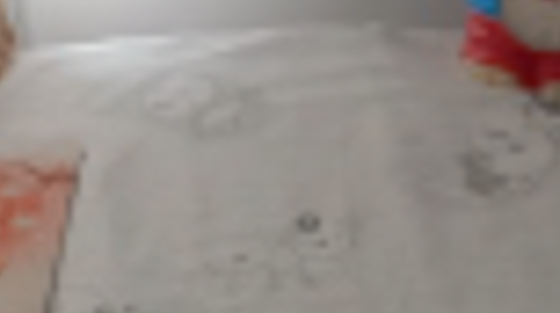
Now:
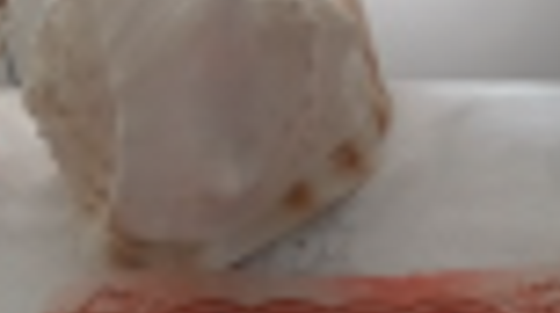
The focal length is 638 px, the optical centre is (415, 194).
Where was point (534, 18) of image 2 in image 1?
out of view
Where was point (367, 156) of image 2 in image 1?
out of view
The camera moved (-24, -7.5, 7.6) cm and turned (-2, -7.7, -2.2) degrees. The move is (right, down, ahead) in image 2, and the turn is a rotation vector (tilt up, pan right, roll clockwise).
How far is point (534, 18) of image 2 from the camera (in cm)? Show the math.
Same point in image 1: out of view, so can't triangulate
Estimated depth ≈ 60.8 cm
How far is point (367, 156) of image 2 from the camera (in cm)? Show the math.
Same point in image 1: out of view, so can't triangulate
Estimated depth ≈ 33.0 cm
